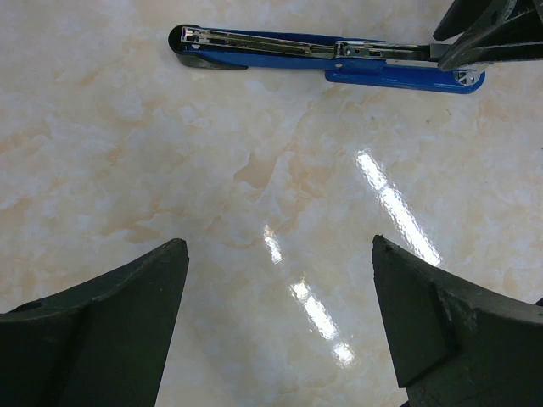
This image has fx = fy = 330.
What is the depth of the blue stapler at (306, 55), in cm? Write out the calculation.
Actual size ≈ 28.4 cm
Opposite edges: (169, 43), (482, 71)
Size in the image = √((482 - 169)² + (71 - 43)²) = 314 px
Distance from the camera = focal length · actual size / size in the image = 330 · 28.4 / 314 = 29.8 cm
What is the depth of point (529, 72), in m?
0.325
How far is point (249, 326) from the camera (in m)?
0.284
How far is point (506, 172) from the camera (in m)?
0.314
